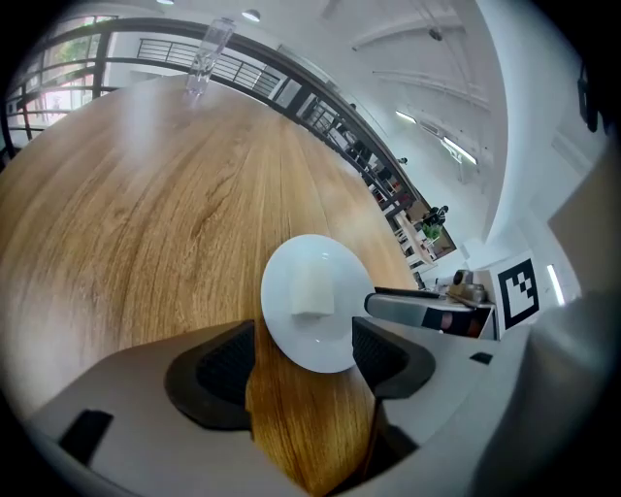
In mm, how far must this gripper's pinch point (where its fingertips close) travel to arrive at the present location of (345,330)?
66

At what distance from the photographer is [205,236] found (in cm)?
11.2

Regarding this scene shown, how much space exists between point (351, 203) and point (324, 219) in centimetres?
18.9

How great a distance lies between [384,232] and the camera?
0.481m

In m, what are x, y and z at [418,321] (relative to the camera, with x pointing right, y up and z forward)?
(0.094, -0.063, 0.100)

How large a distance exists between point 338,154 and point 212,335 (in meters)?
0.885

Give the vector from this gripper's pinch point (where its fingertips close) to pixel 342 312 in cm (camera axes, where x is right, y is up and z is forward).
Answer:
(3.1, -2.0, 4.8)

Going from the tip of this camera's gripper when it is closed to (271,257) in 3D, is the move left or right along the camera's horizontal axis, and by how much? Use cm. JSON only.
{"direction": "left", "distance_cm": 4.3}

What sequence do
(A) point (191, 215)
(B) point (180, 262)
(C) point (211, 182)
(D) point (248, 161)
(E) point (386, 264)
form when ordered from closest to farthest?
(B) point (180, 262)
(A) point (191, 215)
(C) point (211, 182)
(D) point (248, 161)
(E) point (386, 264)

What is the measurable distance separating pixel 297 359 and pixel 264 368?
27 millimetres

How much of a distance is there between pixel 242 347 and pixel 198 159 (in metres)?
0.208

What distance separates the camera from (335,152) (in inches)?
27.31

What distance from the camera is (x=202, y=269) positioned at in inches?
3.89

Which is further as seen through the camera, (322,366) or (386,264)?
(386,264)

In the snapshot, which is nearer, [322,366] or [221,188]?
[322,366]

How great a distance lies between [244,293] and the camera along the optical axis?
0.111 meters

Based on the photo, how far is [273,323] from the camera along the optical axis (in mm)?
107

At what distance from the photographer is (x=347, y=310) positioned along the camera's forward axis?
162 mm

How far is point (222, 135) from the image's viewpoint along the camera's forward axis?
0.194 m

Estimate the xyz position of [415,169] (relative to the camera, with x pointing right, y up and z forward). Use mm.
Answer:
(3319, 2440, 3607)

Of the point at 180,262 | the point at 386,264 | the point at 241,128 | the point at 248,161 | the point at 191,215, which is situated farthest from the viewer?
the point at 386,264

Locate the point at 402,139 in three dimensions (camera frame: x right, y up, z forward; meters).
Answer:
(3.153, 3.667, 3.746)

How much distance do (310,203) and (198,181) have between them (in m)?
0.173

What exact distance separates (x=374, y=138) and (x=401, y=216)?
1.020 metres

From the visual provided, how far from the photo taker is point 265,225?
161 mm

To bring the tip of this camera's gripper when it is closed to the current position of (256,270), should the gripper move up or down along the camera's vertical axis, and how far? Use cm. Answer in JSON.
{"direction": "up", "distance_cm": 3.3}

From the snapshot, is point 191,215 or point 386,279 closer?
point 191,215
